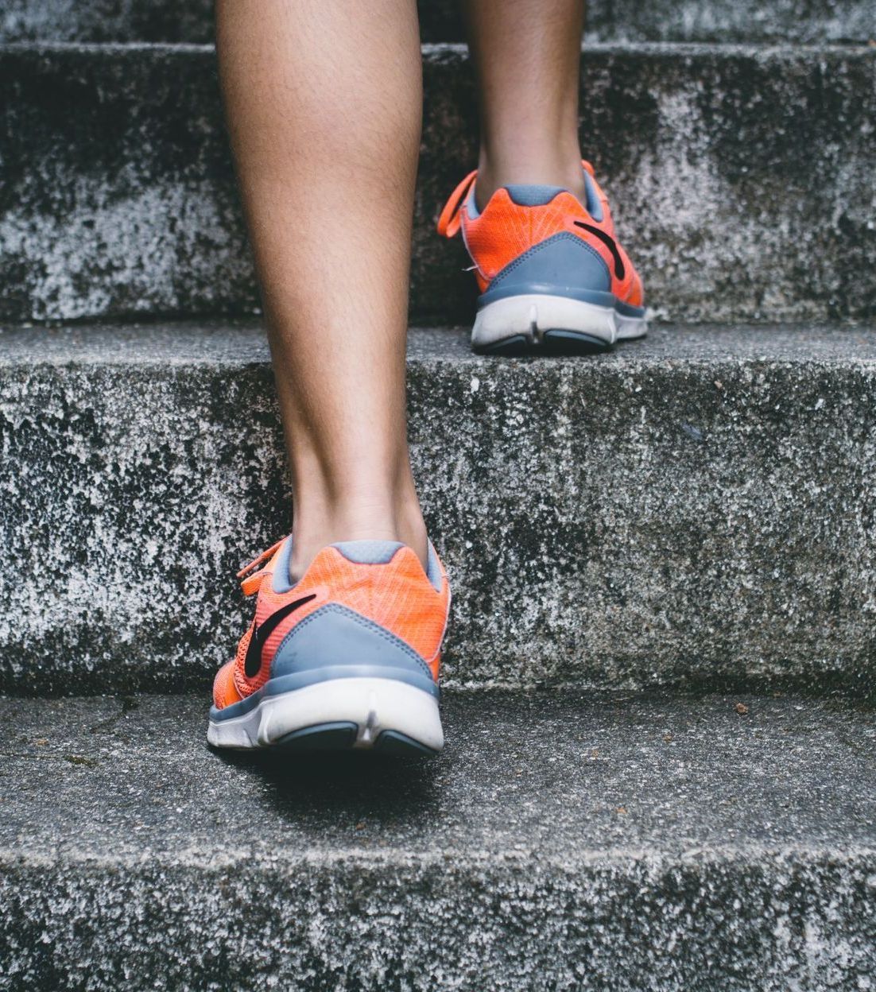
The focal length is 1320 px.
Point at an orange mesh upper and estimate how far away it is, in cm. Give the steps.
Location: (350, 590)
Edges: (219, 670), (445, 583)
Size in pixels = sqrt((445 - 219)^2 + (670 - 583)^2) = 242 px
Physical size: about 9.9 cm
Depth = focal length * physical size / size in pixels = 1320 * 9.9 / 242 = 54.0 cm
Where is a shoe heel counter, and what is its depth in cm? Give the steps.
Location: (348, 649)
Edges: (283, 641), (426, 663)
Size in pixels = sqrt((426 - 283)^2 + (663 - 641)^2) = 145 px
Physical size: about 5.7 cm
Depth = focal length * physical size / size in pixels = 1320 * 5.7 / 145 = 51.9 cm
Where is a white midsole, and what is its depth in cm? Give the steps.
Location: (336, 708)
Edges: (209, 722), (436, 707)
Size in pixels = sqrt((436 - 209)^2 + (722 - 707)^2) = 227 px
Physical size: about 8.8 cm
Depth = focal length * physical size / size in pixels = 1320 * 8.8 / 227 = 51.2 cm
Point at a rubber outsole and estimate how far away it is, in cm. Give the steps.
Location: (347, 741)
Edges: (282, 737), (436, 751)
Size in pixels = sqrt((436 - 282)^2 + (751 - 737)^2) = 155 px
Physical size: about 6.0 cm
Depth = focal length * physical size / size in pixels = 1320 * 6.0 / 155 = 51.1 cm
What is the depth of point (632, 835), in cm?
51.7
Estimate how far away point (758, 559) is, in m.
0.648
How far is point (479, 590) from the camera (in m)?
0.652
